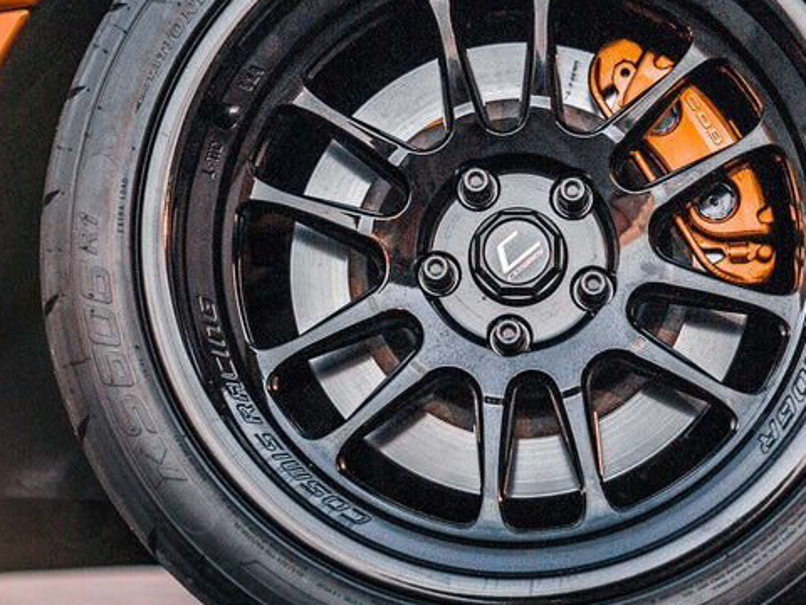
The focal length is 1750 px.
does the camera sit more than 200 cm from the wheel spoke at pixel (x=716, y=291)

No

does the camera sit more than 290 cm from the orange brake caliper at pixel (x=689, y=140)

No

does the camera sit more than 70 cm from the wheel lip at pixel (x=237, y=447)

Yes

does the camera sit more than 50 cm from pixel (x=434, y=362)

Yes

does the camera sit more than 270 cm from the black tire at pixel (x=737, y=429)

No

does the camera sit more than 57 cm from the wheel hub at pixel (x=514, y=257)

Yes

